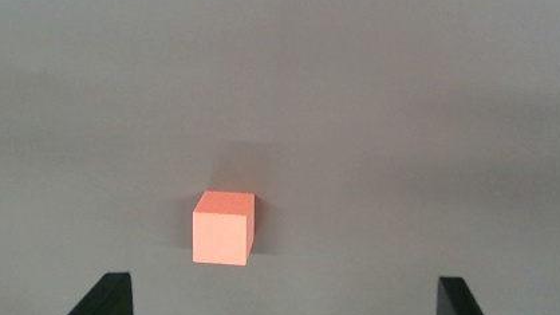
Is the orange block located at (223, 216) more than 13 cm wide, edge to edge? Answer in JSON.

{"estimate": false}

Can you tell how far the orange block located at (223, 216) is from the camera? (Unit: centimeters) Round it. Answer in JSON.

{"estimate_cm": 58}

